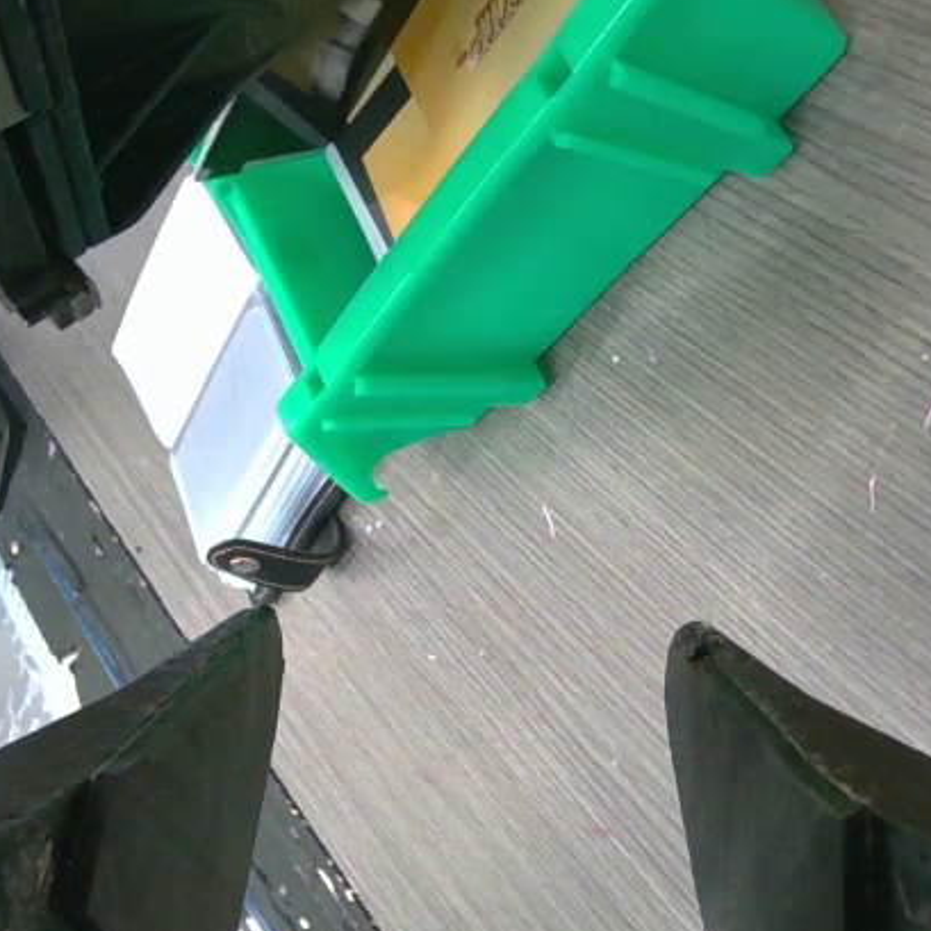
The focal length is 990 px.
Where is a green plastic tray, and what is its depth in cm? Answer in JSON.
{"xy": [697, 44], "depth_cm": 18.8}
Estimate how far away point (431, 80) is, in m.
0.271
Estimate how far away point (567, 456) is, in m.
0.278
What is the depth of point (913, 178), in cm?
20.5
